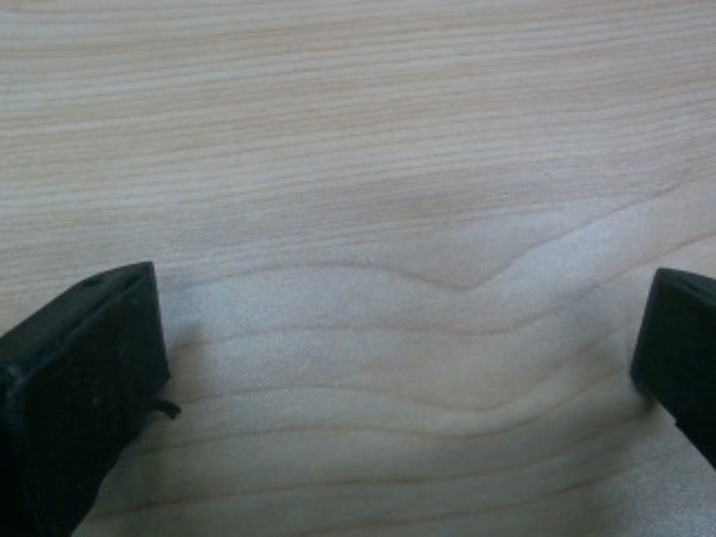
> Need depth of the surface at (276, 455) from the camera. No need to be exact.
Roughly 12cm.
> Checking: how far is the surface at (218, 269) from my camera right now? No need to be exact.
Roughly 13cm.
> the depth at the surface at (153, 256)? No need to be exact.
Roughly 13cm.
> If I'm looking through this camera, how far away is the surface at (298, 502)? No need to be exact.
Roughly 11cm.
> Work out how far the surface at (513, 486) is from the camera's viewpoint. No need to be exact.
Roughly 12cm.
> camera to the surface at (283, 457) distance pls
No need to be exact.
Roughly 12cm.
